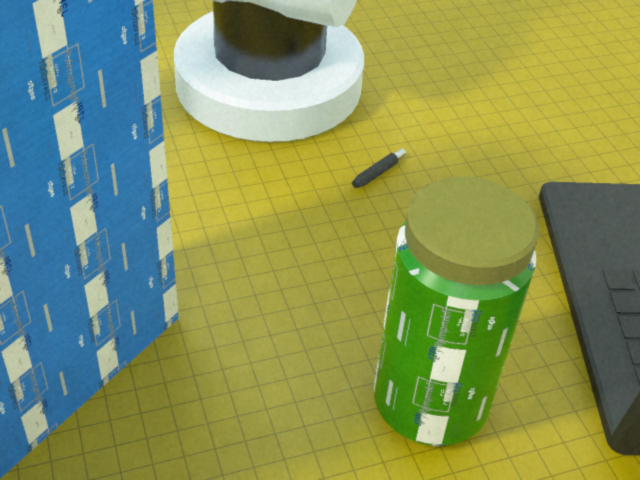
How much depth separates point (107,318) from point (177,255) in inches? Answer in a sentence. That's about 4.0 inches.
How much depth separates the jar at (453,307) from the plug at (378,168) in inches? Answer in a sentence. That's about 9.0 inches.
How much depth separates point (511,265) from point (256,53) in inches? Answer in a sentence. That's about 9.7 inches.
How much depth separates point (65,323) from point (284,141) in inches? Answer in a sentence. That's about 8.5 inches.
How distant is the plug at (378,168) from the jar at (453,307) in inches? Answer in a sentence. It's about 9.5 inches.
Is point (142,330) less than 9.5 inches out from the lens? no
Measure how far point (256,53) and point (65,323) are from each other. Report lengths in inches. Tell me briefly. About 10.6 inches, straight-line.
